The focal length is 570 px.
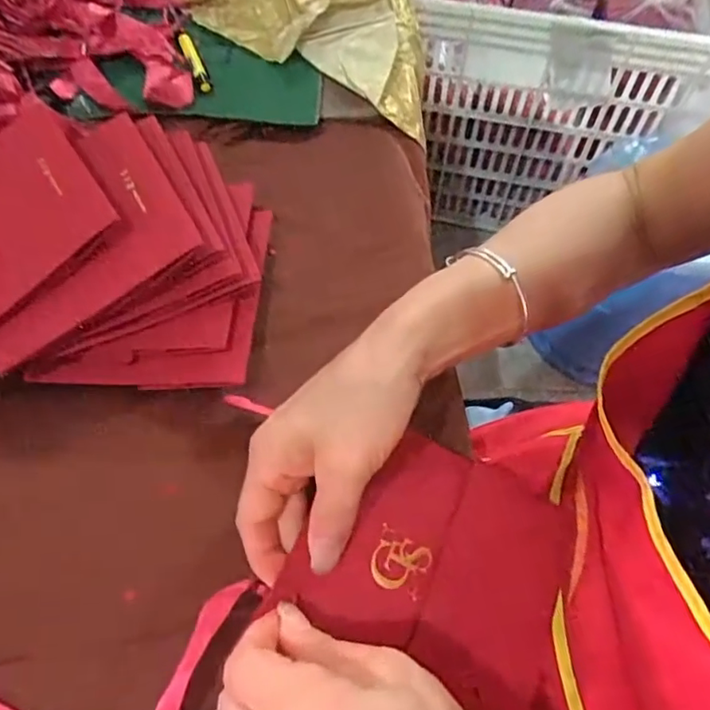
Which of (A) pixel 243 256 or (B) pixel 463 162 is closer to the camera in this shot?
(A) pixel 243 256

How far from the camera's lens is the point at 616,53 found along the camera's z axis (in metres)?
0.789

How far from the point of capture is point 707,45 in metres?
0.767

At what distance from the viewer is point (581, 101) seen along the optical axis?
34.08 inches

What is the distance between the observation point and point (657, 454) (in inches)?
11.56

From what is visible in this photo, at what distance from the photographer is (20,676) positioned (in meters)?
0.276

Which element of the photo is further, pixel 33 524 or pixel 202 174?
pixel 202 174

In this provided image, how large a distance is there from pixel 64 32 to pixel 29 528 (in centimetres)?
43.0

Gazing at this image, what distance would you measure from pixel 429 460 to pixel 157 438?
0.158m

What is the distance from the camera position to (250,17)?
52.1cm

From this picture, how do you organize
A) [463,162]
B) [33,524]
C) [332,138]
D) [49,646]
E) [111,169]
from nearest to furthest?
[49,646] < [33,524] < [111,169] < [332,138] < [463,162]

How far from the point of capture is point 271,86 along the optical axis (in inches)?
20.33

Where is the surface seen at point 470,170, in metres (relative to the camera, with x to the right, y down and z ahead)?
(0.206, -0.329, 1.028)

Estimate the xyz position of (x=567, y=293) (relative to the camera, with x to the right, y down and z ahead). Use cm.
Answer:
(11.9, -3.5, 32.2)

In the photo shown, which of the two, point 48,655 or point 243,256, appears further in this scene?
point 243,256

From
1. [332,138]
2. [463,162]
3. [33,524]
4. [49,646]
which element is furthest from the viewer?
[463,162]

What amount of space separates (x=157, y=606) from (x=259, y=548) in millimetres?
76

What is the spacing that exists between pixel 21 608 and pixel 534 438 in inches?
12.86

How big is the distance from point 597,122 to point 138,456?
0.858 m

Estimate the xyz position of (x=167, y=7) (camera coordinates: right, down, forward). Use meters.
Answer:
(-0.174, -0.323, 0.535)

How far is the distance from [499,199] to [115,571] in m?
0.955

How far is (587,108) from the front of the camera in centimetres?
87.5

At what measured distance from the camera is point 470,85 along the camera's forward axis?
0.915 meters
